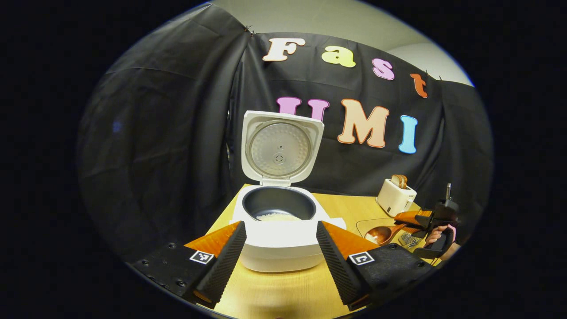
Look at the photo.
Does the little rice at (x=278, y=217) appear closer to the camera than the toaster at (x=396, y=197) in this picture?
yes
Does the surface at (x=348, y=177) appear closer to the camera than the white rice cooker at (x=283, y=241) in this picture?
no
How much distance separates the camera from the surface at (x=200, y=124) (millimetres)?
592 mm
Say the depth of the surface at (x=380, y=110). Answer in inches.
25.7 in
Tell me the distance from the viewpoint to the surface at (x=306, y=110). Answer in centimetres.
76.1 cm
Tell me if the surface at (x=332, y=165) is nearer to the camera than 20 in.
no
